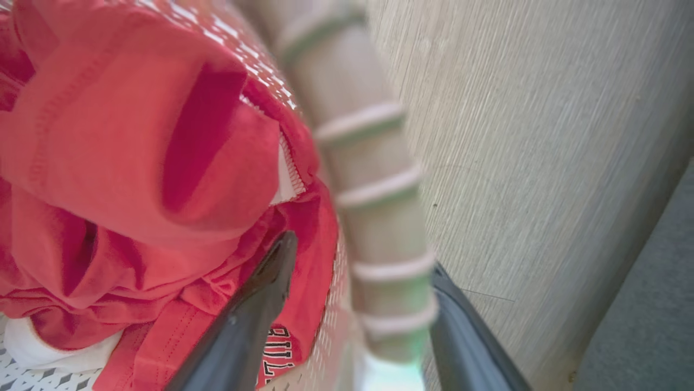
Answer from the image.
Point (538, 355) vs point (528, 90): is the first one farther from the camera? -> yes
Report the depth value at point (594, 158). Give it in inches. -> 5.9 inches
For the log: distance between point (438, 101) and point (622, 251)? Give it in inches. -> 5.9 inches
I need the actual distance from point (528, 90) to point (473, 61), not the on-screen one. Give it in inches. -> 1.4 inches
What's the camera depth reading for point (622, 251)? Give it in inches. -> 6.3 inches
